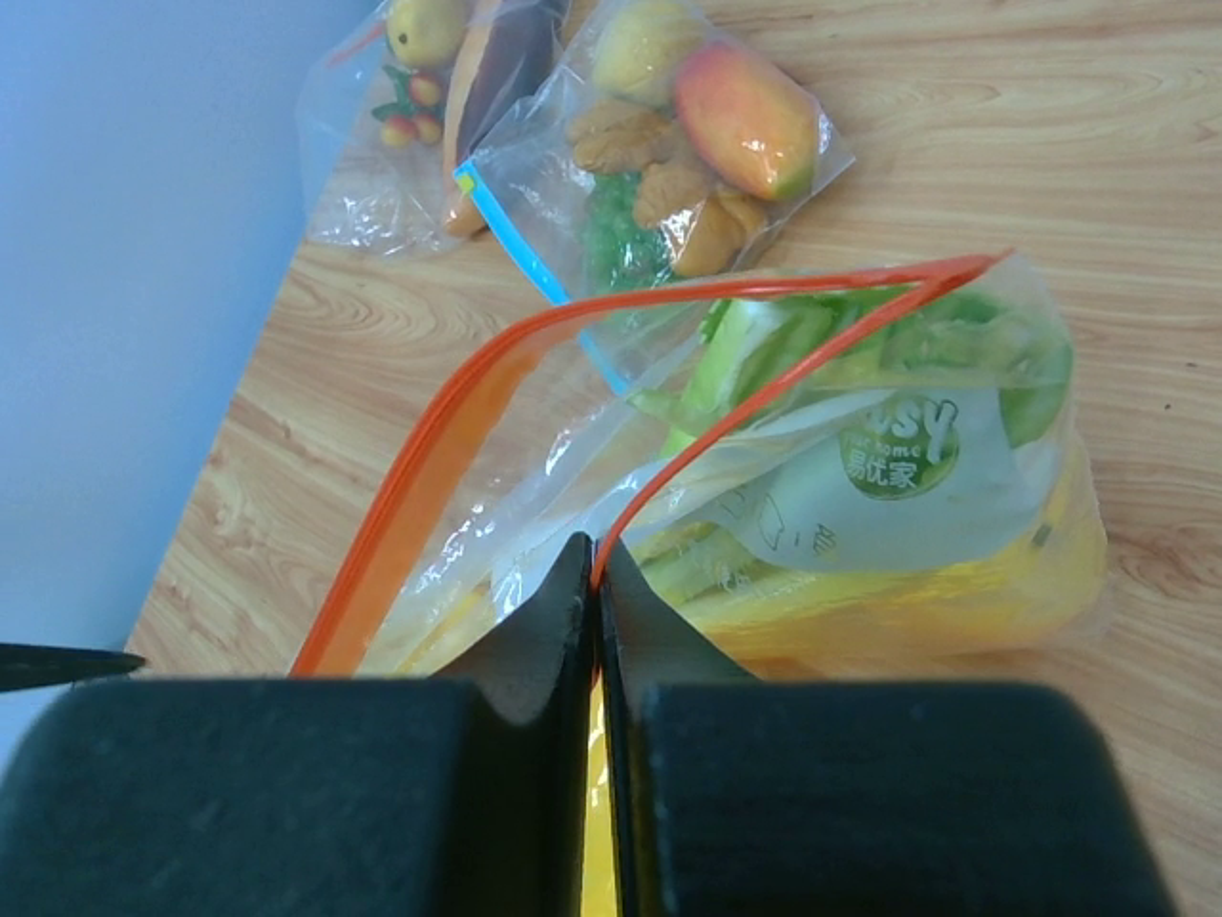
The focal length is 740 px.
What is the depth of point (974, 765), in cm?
3.1
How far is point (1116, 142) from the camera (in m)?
0.309
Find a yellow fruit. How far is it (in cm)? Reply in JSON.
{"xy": [426, 29], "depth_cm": 54.9}
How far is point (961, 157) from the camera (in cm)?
34.6
